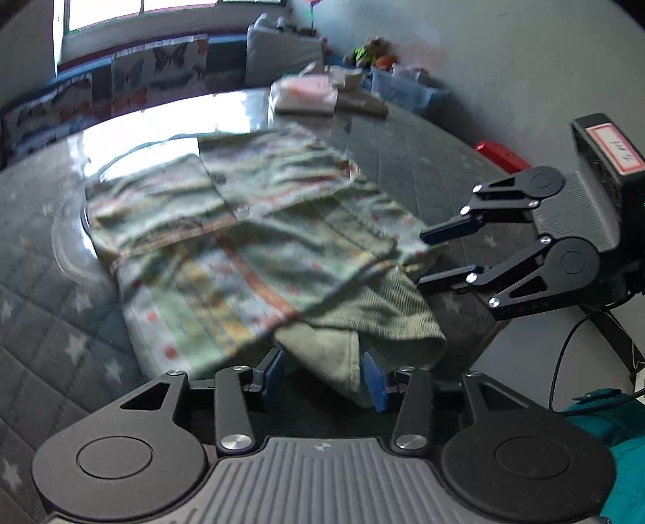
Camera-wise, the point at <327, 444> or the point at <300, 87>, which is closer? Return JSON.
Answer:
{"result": "point at <327, 444>"}
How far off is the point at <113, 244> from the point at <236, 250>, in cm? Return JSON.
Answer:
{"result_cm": 13.1}
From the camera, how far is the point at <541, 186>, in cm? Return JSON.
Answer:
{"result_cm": 19.0}
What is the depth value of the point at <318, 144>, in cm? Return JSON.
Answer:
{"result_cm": 40.5}
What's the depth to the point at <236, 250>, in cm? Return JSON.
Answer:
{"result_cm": 24.1}
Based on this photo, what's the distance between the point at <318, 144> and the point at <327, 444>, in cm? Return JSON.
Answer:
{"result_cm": 42.0}
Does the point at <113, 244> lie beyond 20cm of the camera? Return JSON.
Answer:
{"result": true}
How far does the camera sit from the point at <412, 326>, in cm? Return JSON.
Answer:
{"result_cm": 22.1}
